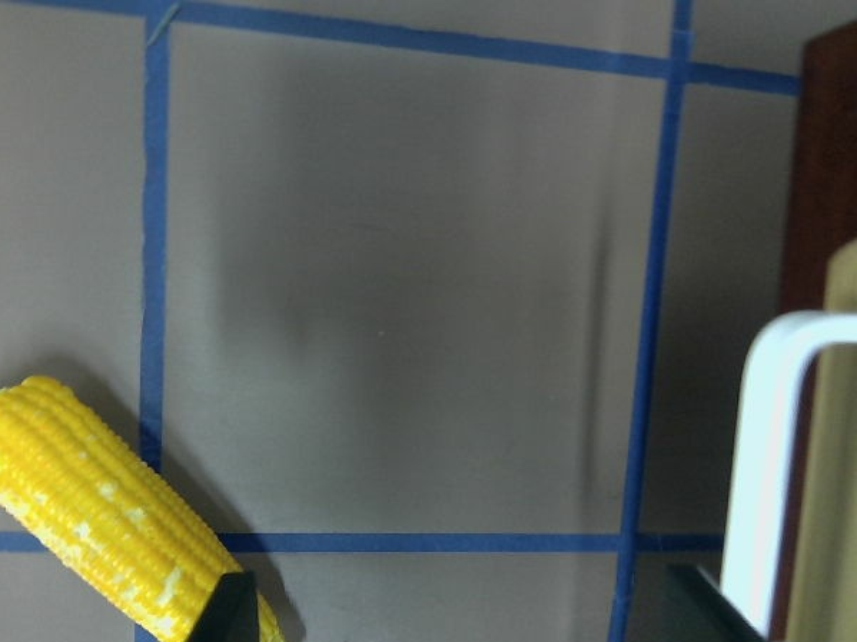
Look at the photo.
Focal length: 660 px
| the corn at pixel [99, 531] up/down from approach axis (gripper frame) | down: 1.0 inches |
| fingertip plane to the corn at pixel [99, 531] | 3.8 inches |
